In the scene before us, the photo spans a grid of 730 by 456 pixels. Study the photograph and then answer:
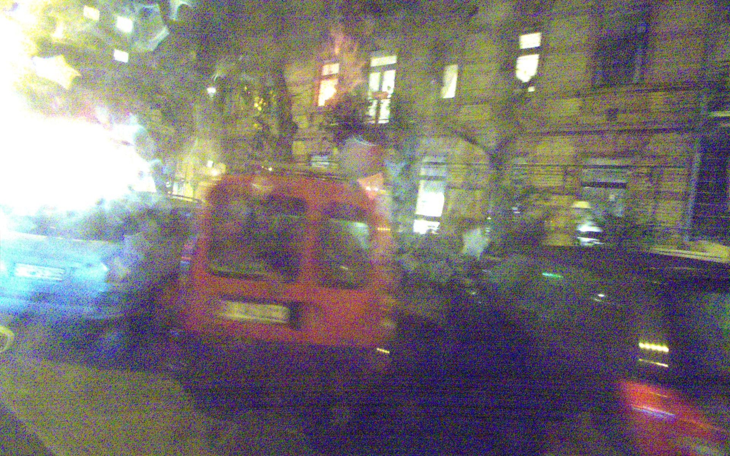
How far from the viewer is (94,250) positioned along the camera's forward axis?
3.57 metres

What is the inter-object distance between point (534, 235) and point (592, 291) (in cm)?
345

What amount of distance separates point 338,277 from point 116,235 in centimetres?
235

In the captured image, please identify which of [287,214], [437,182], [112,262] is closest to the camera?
[287,214]

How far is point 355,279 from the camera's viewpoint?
3051mm

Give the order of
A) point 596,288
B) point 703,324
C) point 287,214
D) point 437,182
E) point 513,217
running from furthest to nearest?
point 437,182 > point 513,217 > point 287,214 > point 596,288 > point 703,324

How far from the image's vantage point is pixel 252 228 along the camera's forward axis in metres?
2.49

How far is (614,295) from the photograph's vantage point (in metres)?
1.85

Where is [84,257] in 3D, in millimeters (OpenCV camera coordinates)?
(-2668, 174, 3542)

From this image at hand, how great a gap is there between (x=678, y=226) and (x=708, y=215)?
57cm

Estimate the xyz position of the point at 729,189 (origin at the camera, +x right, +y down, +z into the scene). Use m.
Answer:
(7.98, -1.02, 8.25)

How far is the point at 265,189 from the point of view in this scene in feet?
8.39

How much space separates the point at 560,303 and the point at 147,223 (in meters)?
3.99

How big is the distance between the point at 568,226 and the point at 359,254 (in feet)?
29.8

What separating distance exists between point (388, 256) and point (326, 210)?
520 mm

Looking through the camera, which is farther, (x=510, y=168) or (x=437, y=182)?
(x=437, y=182)

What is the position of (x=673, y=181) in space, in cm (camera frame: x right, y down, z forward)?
(726, -129, 888)

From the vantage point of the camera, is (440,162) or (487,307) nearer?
(487,307)

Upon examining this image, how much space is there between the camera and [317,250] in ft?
8.16

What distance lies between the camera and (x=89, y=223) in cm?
372

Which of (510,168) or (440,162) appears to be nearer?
(510,168)

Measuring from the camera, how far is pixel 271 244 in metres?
2.49

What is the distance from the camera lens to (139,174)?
33828 millimetres
